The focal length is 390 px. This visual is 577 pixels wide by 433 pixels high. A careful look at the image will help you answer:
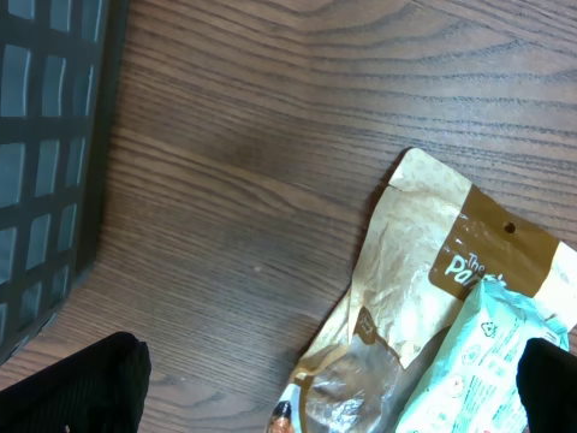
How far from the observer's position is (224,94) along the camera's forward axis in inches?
9.49

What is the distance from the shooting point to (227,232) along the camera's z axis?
0.853ft

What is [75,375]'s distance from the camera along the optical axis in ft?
0.25

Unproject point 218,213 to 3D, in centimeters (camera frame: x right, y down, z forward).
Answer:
(-4.5, -0.2, 25.8)

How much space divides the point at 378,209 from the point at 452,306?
0.07 meters

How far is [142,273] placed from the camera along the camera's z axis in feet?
0.91

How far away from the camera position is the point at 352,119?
0.762 feet

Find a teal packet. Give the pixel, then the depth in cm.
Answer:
(489, 361), 20.3 cm

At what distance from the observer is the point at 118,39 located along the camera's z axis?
0.23 meters

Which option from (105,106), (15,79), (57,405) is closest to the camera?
(57,405)

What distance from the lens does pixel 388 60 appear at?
0.22m

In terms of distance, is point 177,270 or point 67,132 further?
point 177,270

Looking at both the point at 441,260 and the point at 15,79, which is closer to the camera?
the point at 15,79

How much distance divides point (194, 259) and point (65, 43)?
14.2 cm

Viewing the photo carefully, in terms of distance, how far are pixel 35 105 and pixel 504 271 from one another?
0.24m

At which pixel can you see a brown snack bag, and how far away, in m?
(424, 277), 0.210 m

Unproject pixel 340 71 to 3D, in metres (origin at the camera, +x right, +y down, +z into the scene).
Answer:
(0.031, -0.085, 0.228)

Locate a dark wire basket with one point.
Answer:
[16, 181]

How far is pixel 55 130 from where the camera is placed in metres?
0.18

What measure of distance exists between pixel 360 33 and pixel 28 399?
221mm
